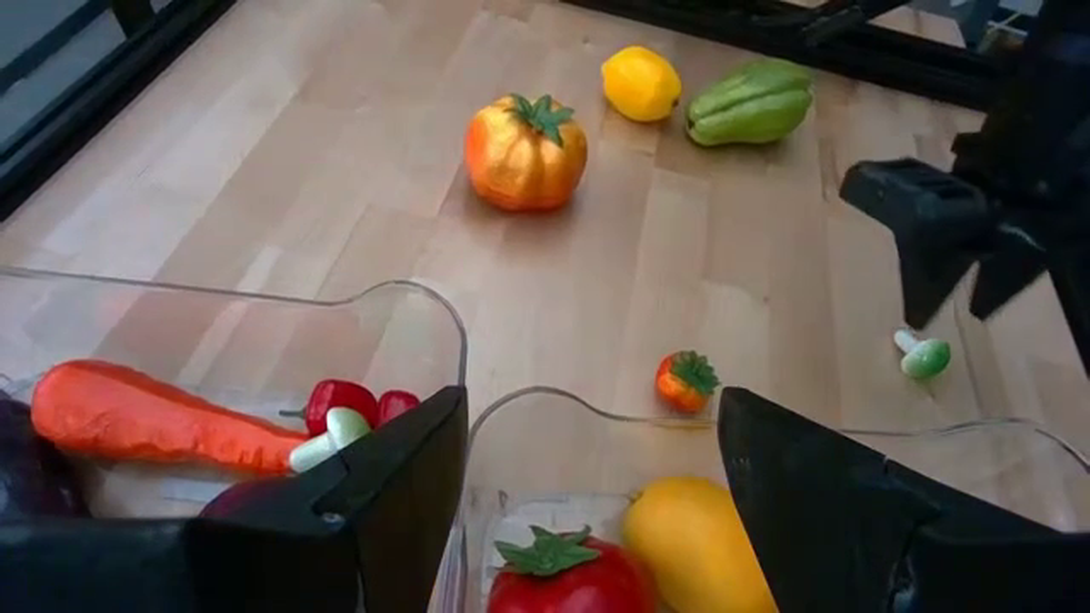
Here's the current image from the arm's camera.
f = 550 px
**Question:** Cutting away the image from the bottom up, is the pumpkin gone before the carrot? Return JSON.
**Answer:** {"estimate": "no"}

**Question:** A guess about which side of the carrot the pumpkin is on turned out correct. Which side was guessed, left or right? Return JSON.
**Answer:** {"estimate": "right"}

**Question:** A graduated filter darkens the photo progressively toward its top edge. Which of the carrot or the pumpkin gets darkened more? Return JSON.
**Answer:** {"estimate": "the pumpkin"}

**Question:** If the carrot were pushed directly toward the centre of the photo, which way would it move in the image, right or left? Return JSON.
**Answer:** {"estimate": "right"}

